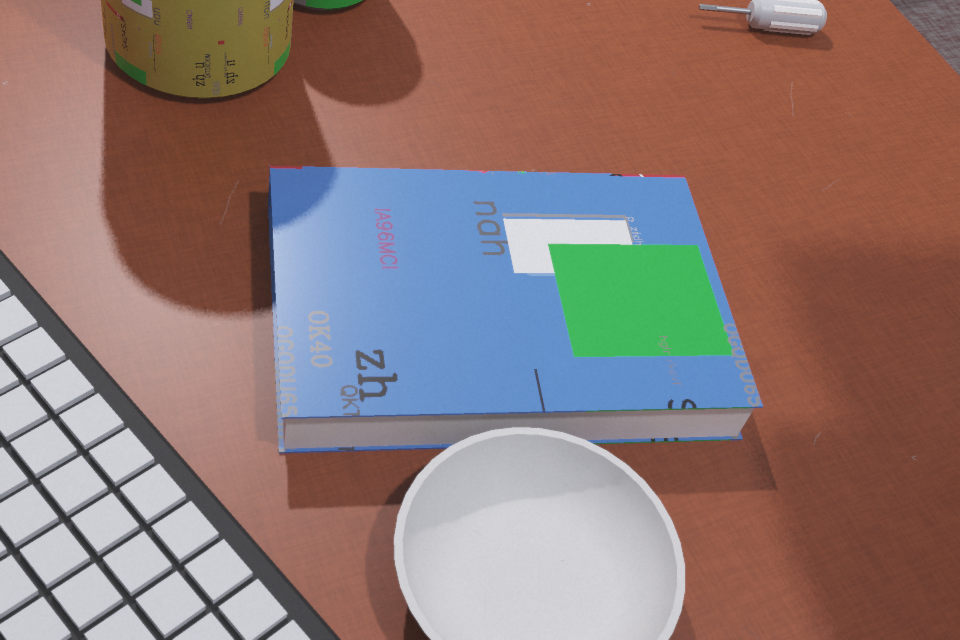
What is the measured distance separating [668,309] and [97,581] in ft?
0.81

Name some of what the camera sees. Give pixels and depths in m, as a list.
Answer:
- bowl (537,543): 0.442 m

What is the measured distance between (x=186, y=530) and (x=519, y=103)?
0.29m

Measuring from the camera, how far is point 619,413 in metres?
0.47

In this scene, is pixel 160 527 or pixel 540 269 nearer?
pixel 160 527

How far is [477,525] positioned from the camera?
442 mm

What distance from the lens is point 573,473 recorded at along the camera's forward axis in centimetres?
45.3

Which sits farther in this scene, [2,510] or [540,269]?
[540,269]

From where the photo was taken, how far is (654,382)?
1.550 feet

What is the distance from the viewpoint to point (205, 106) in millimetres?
562

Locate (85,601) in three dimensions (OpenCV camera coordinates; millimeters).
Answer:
(-128, 91, 386)

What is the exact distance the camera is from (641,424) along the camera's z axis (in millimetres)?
475

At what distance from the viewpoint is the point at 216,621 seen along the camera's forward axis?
0.39 meters

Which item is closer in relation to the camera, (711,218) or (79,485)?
(79,485)

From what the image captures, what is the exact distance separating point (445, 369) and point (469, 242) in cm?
6.8

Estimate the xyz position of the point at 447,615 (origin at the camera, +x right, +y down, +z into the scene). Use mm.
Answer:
(-11, 103, 414)

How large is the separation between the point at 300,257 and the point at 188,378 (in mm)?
66

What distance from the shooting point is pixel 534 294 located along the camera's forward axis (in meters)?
0.49
